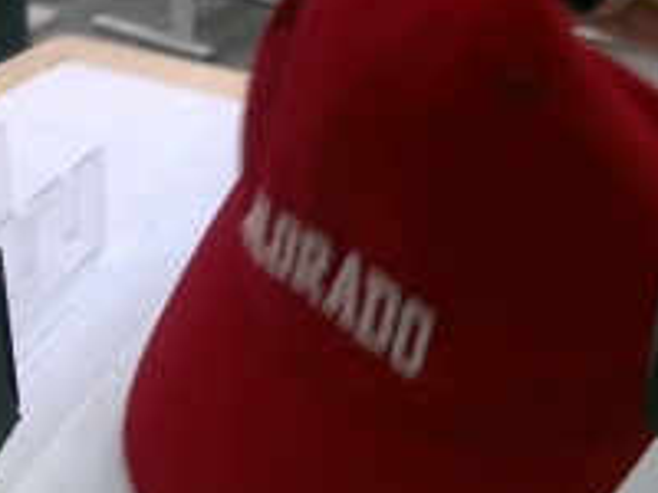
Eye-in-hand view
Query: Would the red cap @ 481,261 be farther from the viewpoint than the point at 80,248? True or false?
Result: false
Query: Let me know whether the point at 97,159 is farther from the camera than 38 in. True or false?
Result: false
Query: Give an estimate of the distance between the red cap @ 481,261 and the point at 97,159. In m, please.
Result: 0.284 m
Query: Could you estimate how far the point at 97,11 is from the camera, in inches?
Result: 101.3 in
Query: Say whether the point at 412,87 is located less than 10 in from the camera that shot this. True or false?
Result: true
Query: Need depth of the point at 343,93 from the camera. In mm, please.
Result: 163 mm
